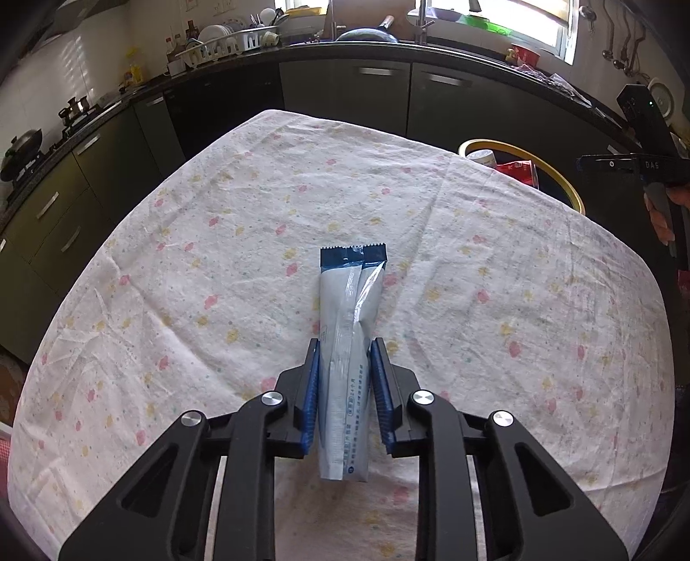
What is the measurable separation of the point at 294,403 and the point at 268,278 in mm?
92

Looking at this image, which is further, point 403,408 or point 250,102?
point 250,102

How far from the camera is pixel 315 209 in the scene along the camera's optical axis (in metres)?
0.190

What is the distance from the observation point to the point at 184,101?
0.727m

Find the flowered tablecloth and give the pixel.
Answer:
(172, 268)

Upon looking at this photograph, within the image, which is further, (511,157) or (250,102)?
(250,102)

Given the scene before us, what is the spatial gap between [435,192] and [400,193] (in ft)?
0.102

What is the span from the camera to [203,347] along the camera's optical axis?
0.426 feet

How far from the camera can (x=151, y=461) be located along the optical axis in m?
0.044

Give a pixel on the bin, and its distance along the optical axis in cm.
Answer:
(560, 181), 32.3 cm

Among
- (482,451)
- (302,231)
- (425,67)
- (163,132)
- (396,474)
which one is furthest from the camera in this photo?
(163,132)

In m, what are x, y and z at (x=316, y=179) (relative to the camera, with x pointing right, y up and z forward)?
(-0.023, 0.090, 0.213)

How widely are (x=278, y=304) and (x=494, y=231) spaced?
6.37 inches

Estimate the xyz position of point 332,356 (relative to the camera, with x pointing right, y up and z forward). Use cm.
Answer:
(-0.4, -2.9, 10.7)

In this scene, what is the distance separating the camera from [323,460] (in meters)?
0.083

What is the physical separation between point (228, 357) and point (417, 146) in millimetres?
262

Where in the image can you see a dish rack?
[228,41]

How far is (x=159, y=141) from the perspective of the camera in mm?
930

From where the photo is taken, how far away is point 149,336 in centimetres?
13.2

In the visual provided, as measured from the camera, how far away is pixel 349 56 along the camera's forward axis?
0.518 meters
